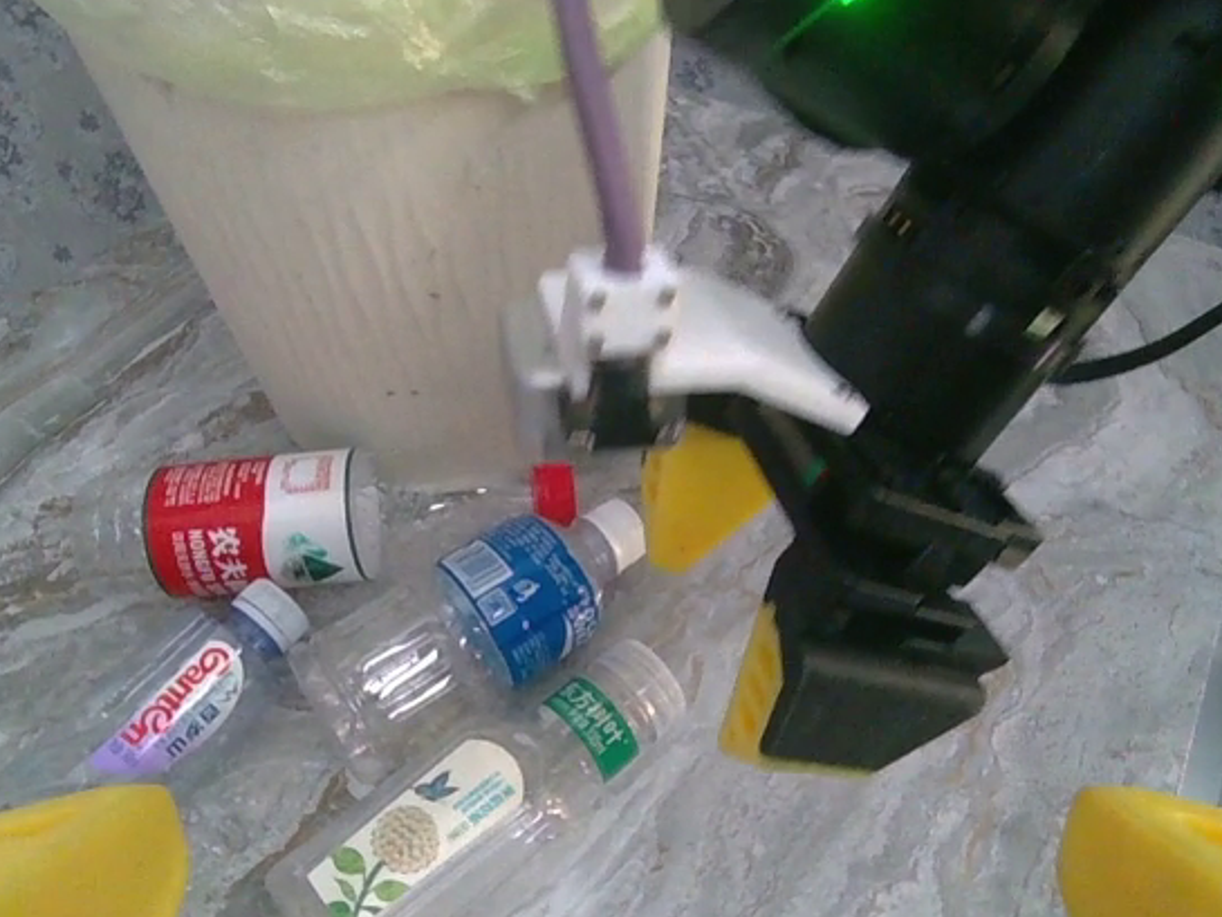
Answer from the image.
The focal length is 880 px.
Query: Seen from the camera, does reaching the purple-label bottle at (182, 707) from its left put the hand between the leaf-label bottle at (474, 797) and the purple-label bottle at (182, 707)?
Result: no
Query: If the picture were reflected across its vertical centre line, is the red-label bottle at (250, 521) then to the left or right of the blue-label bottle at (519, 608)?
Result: right
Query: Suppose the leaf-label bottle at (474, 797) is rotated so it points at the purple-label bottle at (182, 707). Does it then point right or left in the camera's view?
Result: left
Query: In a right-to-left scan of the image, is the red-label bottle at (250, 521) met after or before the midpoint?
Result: after
